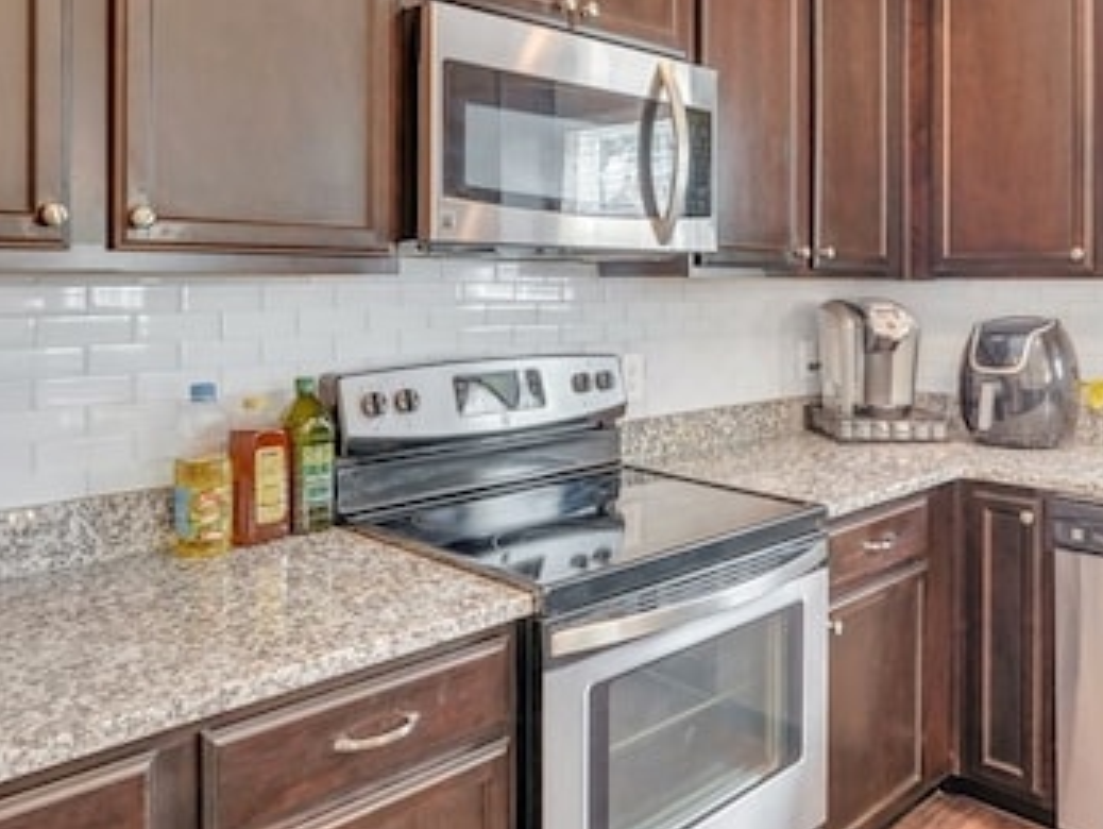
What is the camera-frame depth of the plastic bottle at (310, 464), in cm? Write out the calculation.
Edges: (304, 375), (317, 531)
Actual size across the view ≈ 27.9 cm
Size in the image = √((317 - 304)² + (531 - 375)²) = 157 px
Focal length ≈ 1000 px
Distance from the camera = focal length · actual size / size in the image = 1000 · 27.9 / 157 = 177.7 cm
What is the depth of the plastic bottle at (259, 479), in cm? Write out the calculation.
Edges: (255, 395), (264, 543)
Actual size across the view ≈ 25.5 cm
Size in the image = √((264 - 255)² + (543 - 395)²) = 148 px
Distance from the camera = focal length · actual size / size in the image = 1000 · 25.5 / 148 = 172.3 cm
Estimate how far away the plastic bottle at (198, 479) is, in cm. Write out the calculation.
Edges: (202, 381), (202, 556)
Actual size across the view ≈ 29.1 cm
Size in the image = 556 - 381 = 175 px
Distance from the camera = focal length · actual size / size in the image = 1000 · 29.1 / 175 = 166.3 cm
